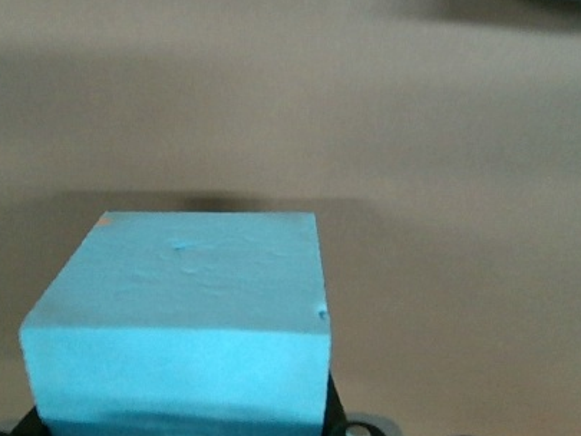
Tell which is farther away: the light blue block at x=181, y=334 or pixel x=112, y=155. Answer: Pixel x=112, y=155
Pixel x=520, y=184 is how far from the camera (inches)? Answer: ~7.9 inches
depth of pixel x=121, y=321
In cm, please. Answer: ~10.8 centimeters
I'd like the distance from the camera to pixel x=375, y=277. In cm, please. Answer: ~21.1 centimeters
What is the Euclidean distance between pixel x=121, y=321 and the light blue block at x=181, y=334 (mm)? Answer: ~12 millimeters
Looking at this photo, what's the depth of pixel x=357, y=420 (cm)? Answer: ~12.4 centimeters
